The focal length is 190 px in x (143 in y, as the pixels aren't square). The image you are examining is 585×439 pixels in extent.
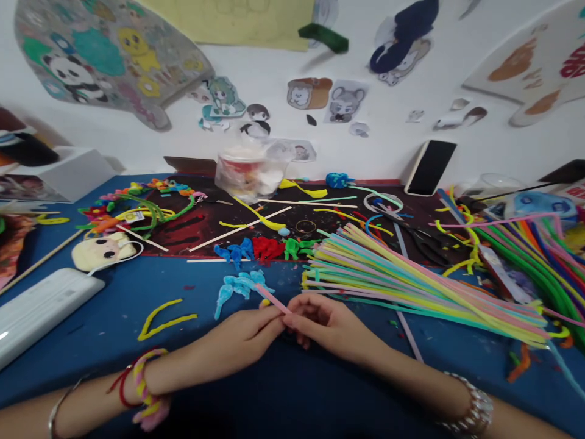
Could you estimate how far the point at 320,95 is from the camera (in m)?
0.386

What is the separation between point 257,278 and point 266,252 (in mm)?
57

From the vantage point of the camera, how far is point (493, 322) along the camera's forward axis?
0.873ft

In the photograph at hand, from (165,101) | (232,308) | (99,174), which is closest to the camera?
(232,308)

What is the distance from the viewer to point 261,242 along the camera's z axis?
336 millimetres

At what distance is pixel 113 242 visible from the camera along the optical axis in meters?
0.299

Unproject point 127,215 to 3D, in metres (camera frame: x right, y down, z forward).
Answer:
(-0.293, -0.009, 0.326)

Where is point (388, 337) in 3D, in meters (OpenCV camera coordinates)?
(0.134, 0.221, 0.272)

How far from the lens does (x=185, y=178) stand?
0.495 meters

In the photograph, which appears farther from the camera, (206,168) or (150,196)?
(206,168)

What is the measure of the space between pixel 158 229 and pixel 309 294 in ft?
1.026

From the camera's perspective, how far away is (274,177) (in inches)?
15.71

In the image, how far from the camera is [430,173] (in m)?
0.494

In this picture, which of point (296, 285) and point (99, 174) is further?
point (99, 174)

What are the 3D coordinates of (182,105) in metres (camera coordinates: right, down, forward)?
(-0.433, -0.591, 0.752)

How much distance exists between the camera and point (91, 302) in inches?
10.00

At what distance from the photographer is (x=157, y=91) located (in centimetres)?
36.1

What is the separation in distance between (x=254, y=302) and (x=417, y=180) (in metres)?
0.512

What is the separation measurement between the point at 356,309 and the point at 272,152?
399mm

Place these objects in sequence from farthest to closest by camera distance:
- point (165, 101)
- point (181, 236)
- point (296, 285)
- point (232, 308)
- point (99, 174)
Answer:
point (99, 174) > point (165, 101) > point (181, 236) > point (296, 285) > point (232, 308)

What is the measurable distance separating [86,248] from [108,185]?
0.327m

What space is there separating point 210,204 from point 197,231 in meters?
0.092

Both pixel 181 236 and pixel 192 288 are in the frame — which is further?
pixel 181 236
